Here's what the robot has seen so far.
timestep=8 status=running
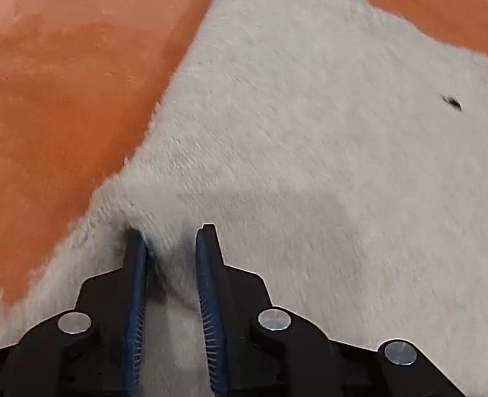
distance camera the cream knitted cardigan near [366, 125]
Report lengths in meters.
~0.173 m.
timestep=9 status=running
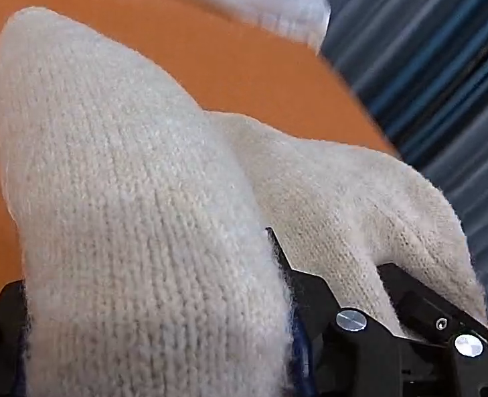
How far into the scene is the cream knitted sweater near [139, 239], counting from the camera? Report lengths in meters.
~0.088 m.
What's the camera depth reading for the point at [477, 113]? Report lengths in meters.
~1.414 m.
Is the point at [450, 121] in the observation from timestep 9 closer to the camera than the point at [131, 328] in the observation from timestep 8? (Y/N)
N.
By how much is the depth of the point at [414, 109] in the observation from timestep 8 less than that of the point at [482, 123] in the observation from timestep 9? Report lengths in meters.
1.208 m.
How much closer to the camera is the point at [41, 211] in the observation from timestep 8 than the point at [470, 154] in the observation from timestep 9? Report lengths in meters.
1.315 m.
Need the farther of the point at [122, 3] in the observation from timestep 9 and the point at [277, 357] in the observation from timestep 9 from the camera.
The point at [122, 3] in the observation from timestep 9.
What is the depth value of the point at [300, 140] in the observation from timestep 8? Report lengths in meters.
~0.156 m.
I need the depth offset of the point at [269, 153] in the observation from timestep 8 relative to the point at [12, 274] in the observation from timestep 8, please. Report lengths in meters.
~0.034 m.
